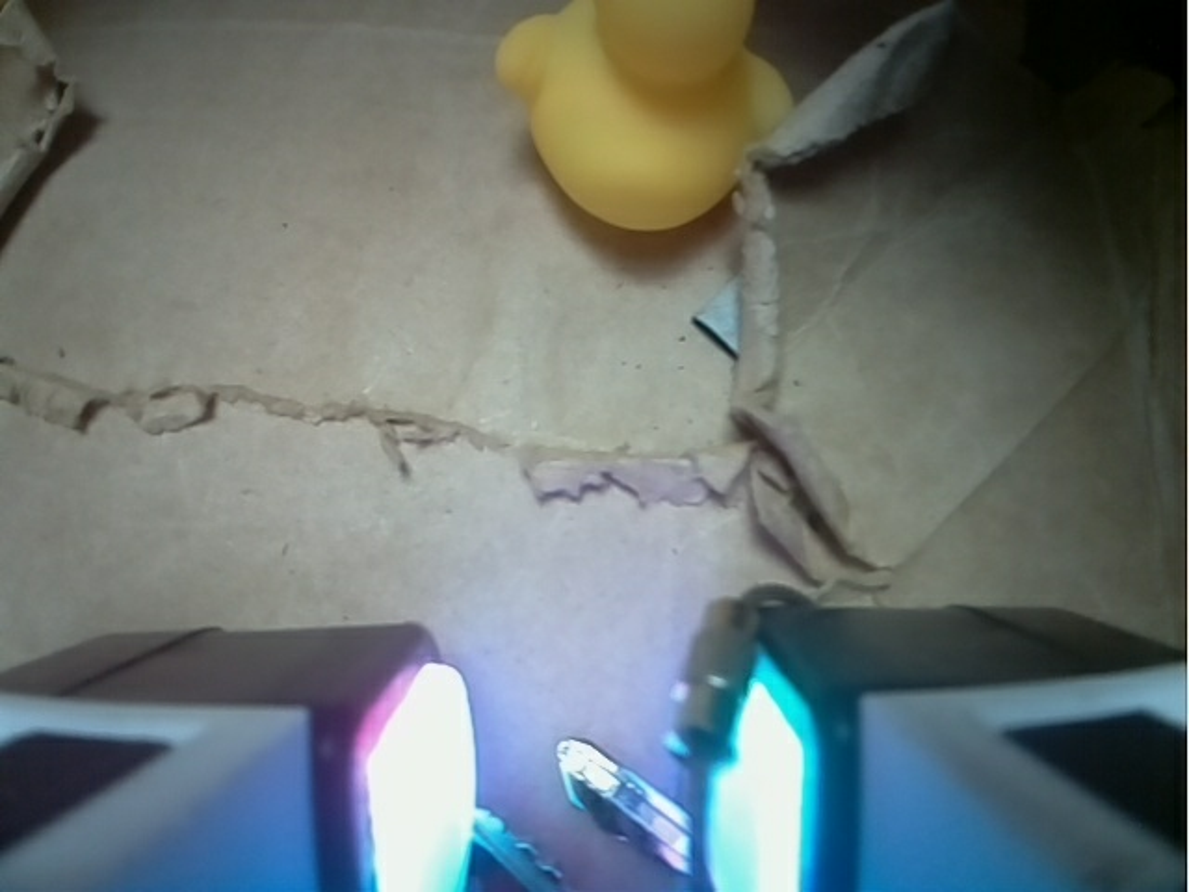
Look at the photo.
Operator: What's the physical length of the silver key at x=623, y=798?
Robot: Maybe 1.7 centimeters.
Operator: I'm wondering how far the yellow rubber duck at x=649, y=112 is from the silver key at x=623, y=798.
Robot: 7.6 centimeters or so.
Operator: How far does the silver key at x=623, y=798 lie from the point of view of this shot?
Robot: Close to 6.3 centimeters.
